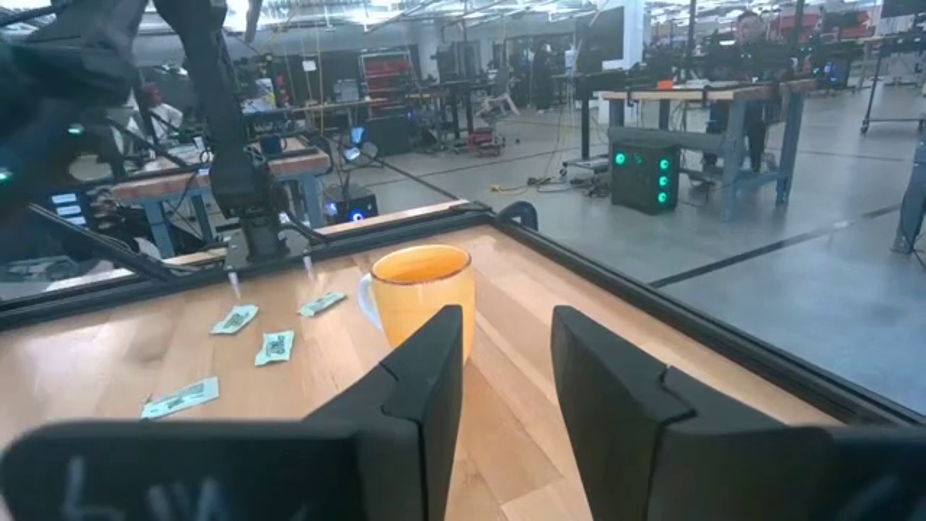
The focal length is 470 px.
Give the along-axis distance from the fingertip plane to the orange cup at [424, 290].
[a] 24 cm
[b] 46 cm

[a] 24 cm

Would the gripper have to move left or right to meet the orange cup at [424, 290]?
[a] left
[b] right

[a] left

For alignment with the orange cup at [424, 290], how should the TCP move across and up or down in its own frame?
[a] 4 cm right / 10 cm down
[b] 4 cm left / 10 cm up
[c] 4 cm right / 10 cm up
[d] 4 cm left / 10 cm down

[d] 4 cm left / 10 cm down

